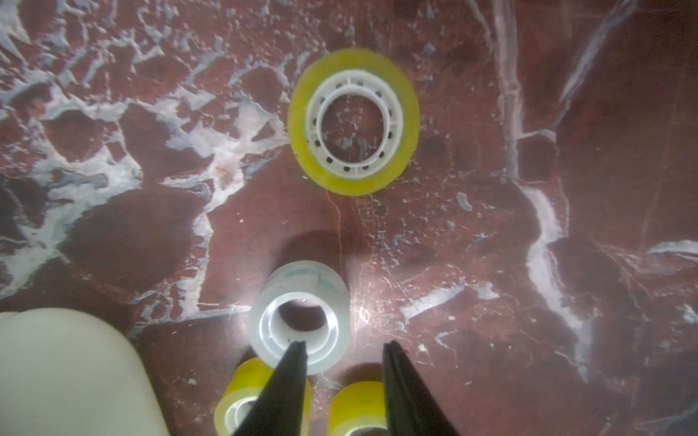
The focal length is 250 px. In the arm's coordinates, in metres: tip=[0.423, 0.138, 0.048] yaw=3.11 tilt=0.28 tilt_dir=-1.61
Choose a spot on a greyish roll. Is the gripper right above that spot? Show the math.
Greyish roll: pixel (301, 279)
Where the gripper would land: (345, 329)
Gap right in the picture ~ -0.020 m
Gap up in the picture ~ 0.021 m
Picture right, in the arm's axes = (cos(yaw), sin(yaw)) = (cos(3.11), sin(3.11)) = (-1.000, 0.032)
Picture up, in the arm's axes = (-sin(yaw), cos(yaw)) = (-0.032, -1.000)
Move = gap right * picture right + gap up * picture up = -0.020 * (-1.000, 0.032) + 0.021 * (-0.032, -1.000) = (0.019, -0.022) m
New position = tip + move = (0.423, 0.138) + (0.019, -0.022) = (0.442, 0.116) m
Length of the move = sqrt(0.019**2 + (-0.022)**2) = 0.029 m
Lined up (within 0.02 m)? 0.029 >= 0.02, so no
